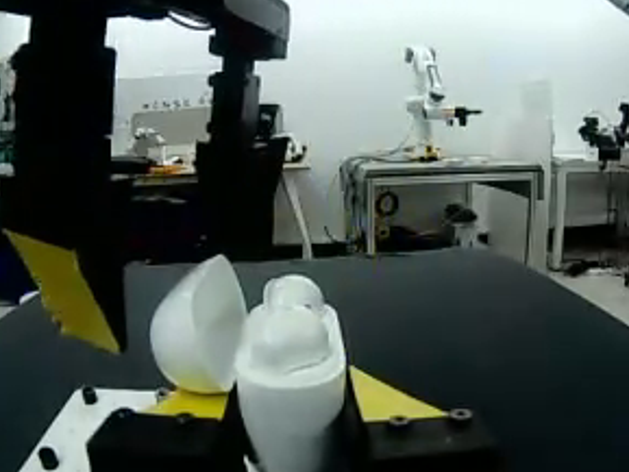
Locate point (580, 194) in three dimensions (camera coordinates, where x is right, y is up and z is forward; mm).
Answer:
(2073, 285, 3151)

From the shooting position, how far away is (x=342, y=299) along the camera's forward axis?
54.3 centimetres

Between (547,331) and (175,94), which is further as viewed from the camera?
(175,94)

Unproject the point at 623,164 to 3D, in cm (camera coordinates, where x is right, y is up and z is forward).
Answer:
(197.0, 41.4, 242.0)

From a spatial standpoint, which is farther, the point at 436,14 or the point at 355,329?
the point at 436,14

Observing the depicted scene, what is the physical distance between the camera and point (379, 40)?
9.580 ft

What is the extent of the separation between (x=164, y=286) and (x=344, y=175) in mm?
2260

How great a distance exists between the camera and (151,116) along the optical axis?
2.96 meters

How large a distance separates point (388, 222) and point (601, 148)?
154.0 cm

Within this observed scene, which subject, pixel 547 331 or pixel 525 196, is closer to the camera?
pixel 547 331

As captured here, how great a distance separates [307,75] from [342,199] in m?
0.87

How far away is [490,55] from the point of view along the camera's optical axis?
9.666 feet

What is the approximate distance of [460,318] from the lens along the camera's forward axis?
465mm

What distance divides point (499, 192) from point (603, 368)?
9.321 ft

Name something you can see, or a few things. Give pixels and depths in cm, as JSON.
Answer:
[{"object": "case", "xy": [290, 390], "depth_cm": 8.6}]

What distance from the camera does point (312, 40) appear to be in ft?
9.54

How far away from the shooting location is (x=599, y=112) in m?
3.02

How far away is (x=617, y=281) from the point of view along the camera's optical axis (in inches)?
97.91
